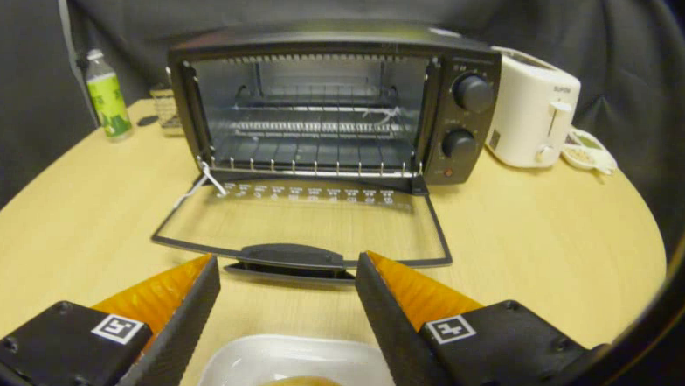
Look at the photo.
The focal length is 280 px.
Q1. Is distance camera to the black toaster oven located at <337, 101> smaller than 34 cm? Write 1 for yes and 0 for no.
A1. 0

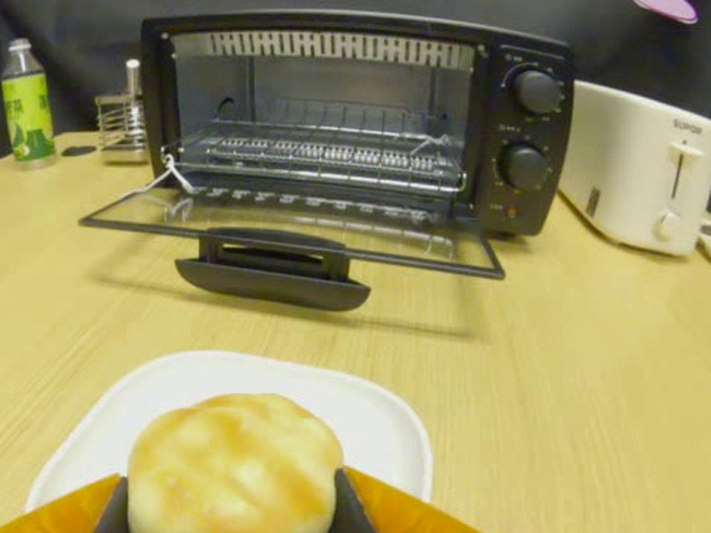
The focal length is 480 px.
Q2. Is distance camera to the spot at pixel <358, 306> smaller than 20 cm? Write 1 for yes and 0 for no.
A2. 0

